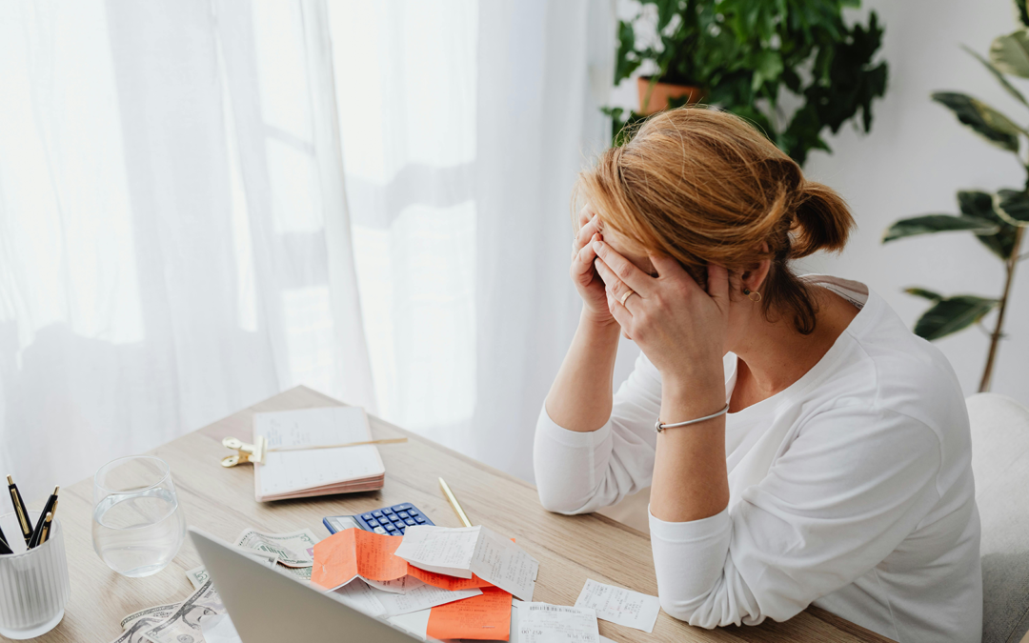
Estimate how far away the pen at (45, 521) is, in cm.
79.9
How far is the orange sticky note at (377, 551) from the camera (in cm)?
88.7
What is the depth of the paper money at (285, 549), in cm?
92.0
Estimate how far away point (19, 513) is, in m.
0.801
